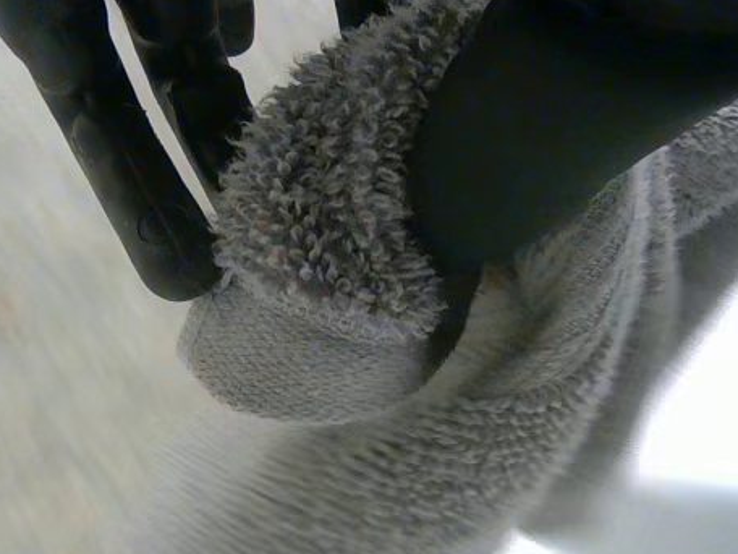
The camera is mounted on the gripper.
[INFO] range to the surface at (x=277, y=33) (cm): 71.2
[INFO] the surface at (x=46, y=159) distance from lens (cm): 62.5
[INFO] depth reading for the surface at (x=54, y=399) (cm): 60.4
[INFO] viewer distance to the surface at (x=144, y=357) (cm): 63.3
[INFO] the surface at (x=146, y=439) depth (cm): 62.5
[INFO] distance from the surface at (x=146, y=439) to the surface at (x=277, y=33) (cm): 46.0
